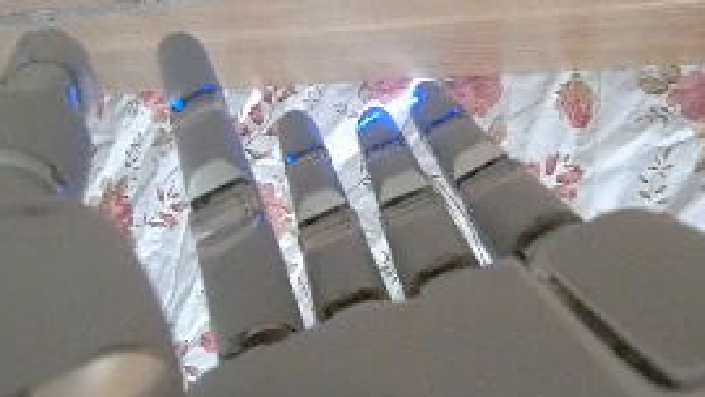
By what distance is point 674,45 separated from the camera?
0.46 meters

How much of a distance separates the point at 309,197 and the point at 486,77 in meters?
0.47

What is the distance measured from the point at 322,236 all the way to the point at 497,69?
45.6 centimetres

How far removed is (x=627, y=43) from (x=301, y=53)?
0.26 meters

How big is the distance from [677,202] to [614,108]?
9.0cm

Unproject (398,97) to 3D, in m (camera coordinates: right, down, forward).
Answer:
(0.046, -0.095, 0.597)

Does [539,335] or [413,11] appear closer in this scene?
[539,335]

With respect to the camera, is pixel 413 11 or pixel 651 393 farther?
pixel 413 11

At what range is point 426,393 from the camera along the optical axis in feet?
0.22

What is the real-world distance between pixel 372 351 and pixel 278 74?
1.763ft

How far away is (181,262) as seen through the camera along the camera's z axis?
26.84 inches

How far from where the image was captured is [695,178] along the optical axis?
1.607 ft

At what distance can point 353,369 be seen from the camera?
0.07 metres

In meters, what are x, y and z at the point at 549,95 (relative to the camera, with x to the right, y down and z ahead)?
(0.183, -0.089, 0.546)

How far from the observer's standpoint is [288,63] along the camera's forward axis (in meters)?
0.54

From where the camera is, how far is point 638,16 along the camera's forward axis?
1.306ft

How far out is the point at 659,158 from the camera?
0.50 m

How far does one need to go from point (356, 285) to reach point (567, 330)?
0.05 m

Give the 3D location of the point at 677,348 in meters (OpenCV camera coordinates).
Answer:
(0.035, 0.015, 0.064)

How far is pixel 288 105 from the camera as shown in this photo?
25.22 inches
